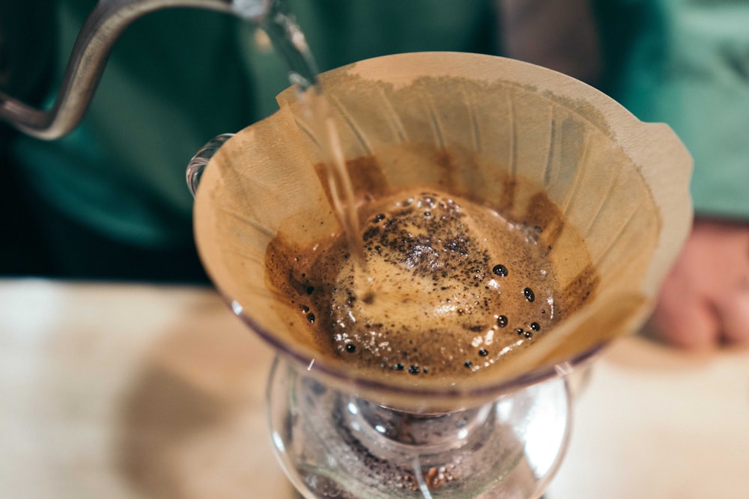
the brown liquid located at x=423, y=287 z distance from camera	0.243 metres
